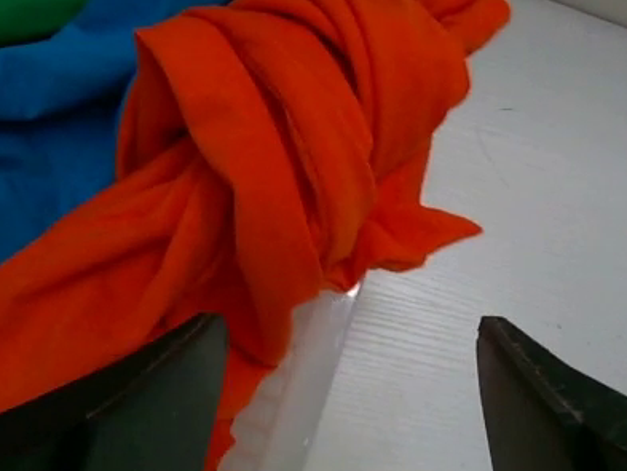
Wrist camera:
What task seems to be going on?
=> The gripper seems to be handling or sorting pieces of cloth.
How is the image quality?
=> Slightly blurry and soft
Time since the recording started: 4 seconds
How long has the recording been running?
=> The recording has been running for 4 seconds.
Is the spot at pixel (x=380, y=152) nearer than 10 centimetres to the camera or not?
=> no
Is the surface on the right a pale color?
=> Yes, the surface on the right is pale.
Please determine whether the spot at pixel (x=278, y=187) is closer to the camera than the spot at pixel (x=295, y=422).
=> yes
